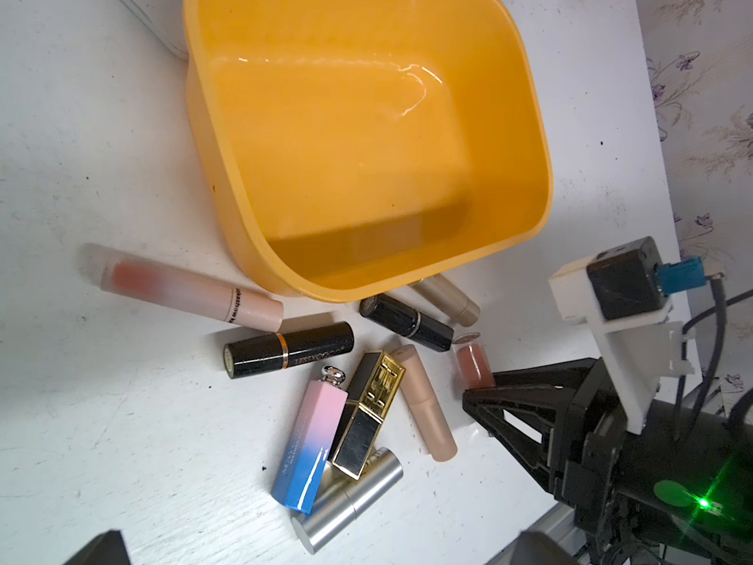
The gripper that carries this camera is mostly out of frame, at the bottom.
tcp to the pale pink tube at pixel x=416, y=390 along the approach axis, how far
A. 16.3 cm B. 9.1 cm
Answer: A
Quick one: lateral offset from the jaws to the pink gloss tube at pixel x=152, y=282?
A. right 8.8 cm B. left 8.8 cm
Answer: B
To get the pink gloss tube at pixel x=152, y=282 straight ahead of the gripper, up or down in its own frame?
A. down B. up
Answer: B
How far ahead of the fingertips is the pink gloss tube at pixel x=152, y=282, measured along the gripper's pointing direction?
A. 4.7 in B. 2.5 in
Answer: A
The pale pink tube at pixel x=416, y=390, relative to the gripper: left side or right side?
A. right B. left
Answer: A
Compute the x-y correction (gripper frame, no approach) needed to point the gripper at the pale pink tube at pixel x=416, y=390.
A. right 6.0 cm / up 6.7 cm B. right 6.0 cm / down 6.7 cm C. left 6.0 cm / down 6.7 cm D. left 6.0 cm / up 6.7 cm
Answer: B
